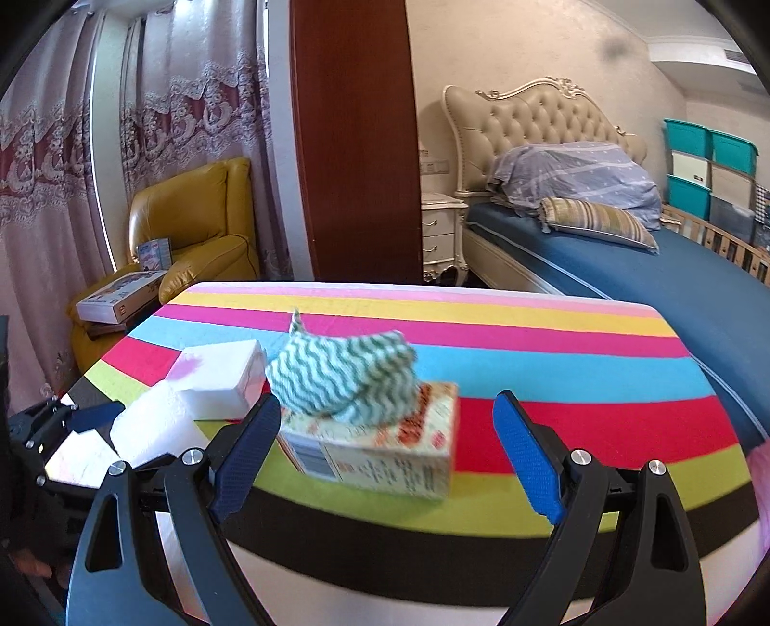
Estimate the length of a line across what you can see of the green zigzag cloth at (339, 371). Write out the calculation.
True span ≈ 7.4 cm
Endpoints: (276, 358), (417, 387)
Span in the image = √((417 - 276)² + (387 - 358)²) = 144 px
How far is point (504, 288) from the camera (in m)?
1.405
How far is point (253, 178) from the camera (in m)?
1.422
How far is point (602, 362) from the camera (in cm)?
22.9
